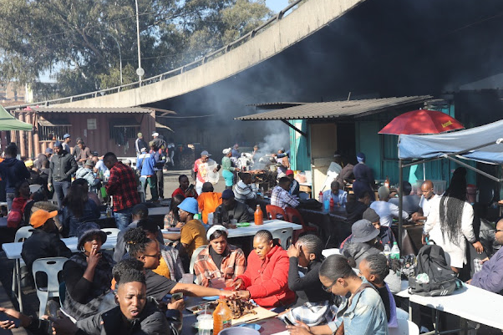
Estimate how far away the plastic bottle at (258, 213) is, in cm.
839.8
